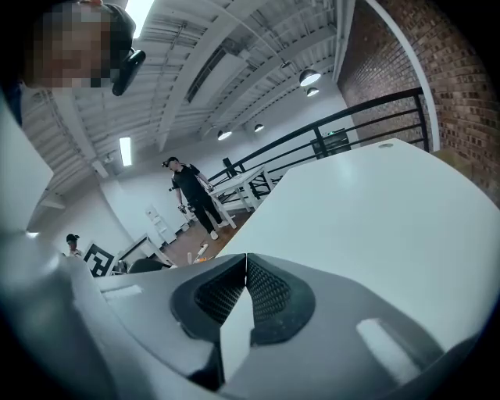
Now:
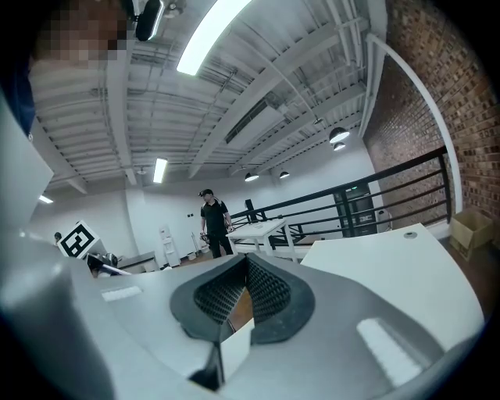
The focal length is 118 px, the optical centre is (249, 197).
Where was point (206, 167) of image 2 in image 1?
[174, 135]
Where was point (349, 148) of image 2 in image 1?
[324, 94]
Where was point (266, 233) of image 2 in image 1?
[245, 180]
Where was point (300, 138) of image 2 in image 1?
[269, 86]
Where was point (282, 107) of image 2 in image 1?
[243, 53]
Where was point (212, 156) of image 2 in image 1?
[177, 121]
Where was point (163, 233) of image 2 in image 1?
[151, 215]
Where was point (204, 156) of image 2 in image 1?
[168, 123]
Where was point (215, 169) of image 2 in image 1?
[184, 135]
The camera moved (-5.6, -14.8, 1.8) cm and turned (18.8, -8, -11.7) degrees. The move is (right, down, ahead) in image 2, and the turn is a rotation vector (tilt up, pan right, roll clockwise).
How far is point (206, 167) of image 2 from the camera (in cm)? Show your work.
Match in image 1: (174, 135)
Lens distortion: too large to triangulate
Depth ≈ 388.8 cm
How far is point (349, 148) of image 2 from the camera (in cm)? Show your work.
Match in image 1: (324, 94)
Lens distortion: too large to triangulate
Depth ≈ 371.3 cm
